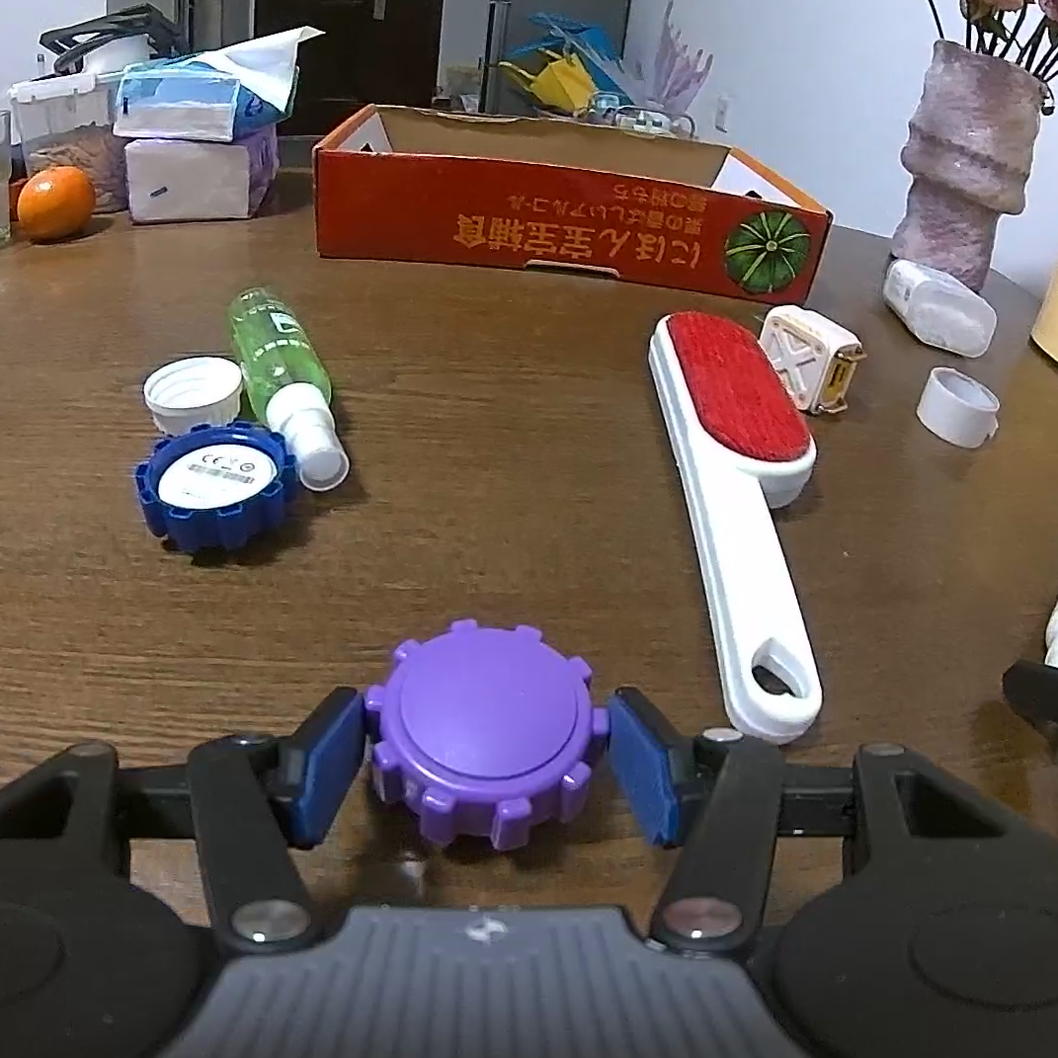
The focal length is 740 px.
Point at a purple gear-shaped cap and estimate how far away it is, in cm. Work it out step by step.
Pixel: (484, 735)
Endpoints: (375, 726), (595, 744)
Size in the image = sqrt((595 - 375)^2 + (744 - 726)^2) = 221 px
True size ≈ 4.4 cm
Distance from the camera = focal length * true size / size in the image = 740 * 4.4 / 221 = 14.7 cm
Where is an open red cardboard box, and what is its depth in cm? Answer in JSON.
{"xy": [573, 211], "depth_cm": 40.8}
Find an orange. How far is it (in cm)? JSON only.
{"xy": [54, 203], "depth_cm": 43.4}
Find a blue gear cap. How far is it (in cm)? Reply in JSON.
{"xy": [217, 485], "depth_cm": 22.1}
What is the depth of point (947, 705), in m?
0.198
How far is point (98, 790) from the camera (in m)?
0.079
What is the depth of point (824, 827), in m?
0.095
